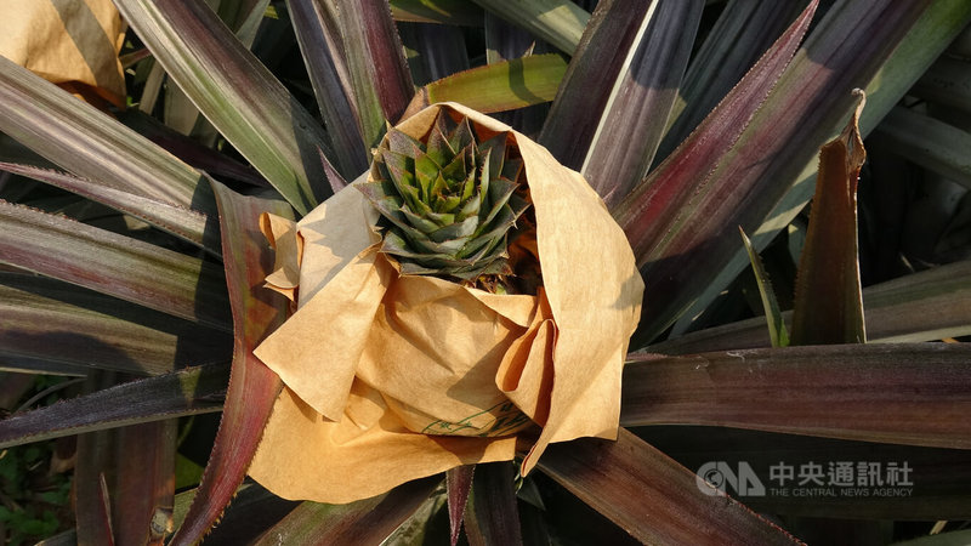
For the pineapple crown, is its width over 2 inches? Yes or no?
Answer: yes
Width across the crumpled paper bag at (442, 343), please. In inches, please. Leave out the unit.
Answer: 9.6
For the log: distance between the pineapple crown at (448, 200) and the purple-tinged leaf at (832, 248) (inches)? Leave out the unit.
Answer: 9.4
